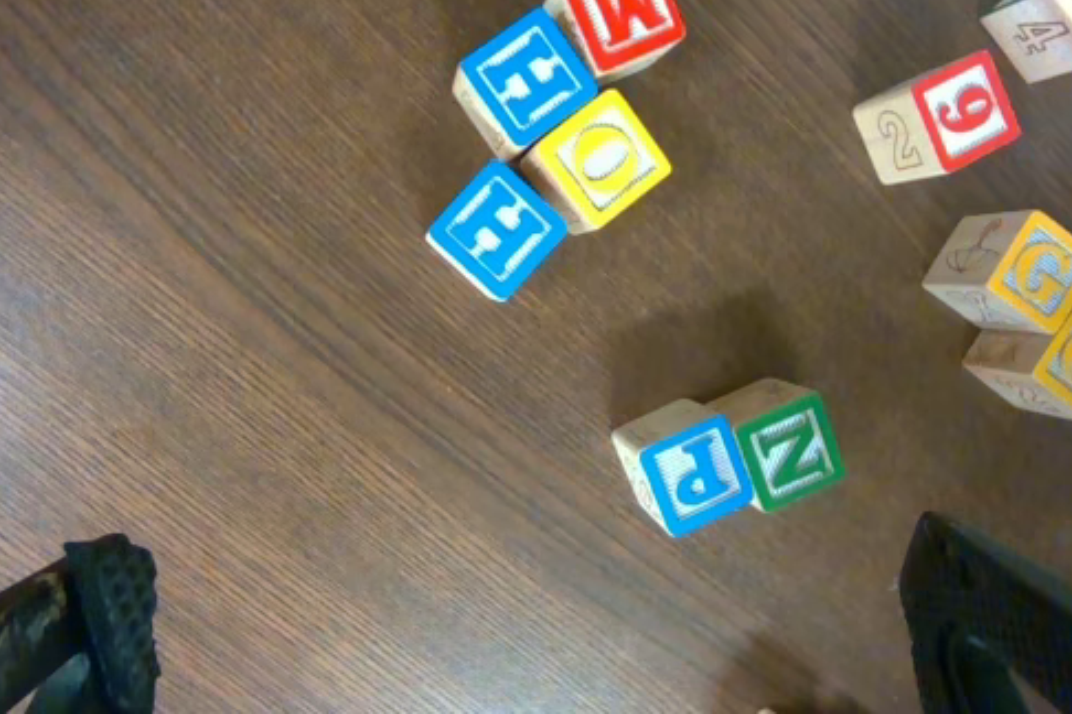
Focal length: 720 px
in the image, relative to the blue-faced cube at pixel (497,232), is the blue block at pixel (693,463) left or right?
right

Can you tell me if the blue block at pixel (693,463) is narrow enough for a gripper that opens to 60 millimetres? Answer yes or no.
yes

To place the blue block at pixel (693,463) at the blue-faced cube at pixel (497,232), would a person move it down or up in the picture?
up

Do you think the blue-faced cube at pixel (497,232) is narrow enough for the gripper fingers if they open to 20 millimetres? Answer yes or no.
no

